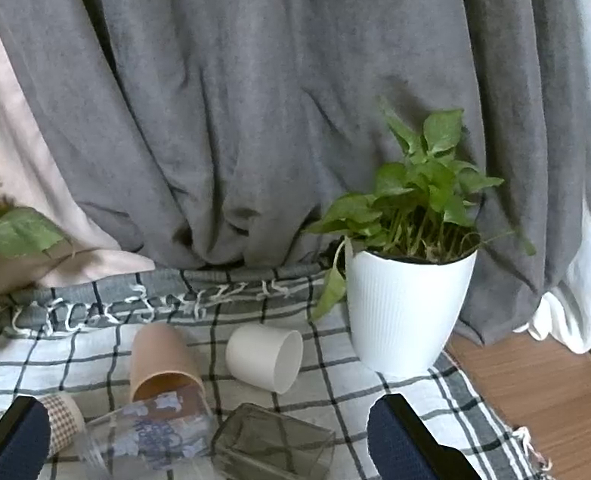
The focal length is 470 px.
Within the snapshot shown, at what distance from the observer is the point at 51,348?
52.1 cm

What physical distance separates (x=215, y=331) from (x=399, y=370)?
227 millimetres

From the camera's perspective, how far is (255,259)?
1.984ft

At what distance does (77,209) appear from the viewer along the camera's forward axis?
593 mm

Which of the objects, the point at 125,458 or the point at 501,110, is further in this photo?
the point at 501,110

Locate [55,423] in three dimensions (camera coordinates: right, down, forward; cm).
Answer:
(-21.8, 17.1, 36.4)

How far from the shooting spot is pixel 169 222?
0.556 meters

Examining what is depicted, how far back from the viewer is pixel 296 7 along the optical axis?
1.614 ft

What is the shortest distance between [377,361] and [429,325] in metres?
0.077

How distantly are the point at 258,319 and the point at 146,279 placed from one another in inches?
6.31

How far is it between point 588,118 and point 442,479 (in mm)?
486

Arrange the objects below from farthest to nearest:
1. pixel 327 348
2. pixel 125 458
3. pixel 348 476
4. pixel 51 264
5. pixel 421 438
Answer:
pixel 51 264 → pixel 327 348 → pixel 348 476 → pixel 125 458 → pixel 421 438

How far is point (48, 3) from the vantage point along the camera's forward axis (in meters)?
0.376

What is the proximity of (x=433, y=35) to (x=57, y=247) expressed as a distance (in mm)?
527

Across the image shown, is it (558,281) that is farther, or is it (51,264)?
(51,264)

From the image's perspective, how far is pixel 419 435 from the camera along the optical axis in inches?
3.71

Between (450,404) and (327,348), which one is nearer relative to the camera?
(450,404)

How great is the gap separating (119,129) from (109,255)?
21.8cm

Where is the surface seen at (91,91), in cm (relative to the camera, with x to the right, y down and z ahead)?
(-20.6, -16.0, 43.4)

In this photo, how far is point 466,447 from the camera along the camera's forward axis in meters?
0.399

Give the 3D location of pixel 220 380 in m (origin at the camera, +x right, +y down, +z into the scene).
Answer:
(-0.079, 0.153, 0.484)

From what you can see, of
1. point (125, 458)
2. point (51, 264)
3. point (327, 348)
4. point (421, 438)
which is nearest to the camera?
point (421, 438)

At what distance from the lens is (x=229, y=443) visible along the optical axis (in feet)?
1.165
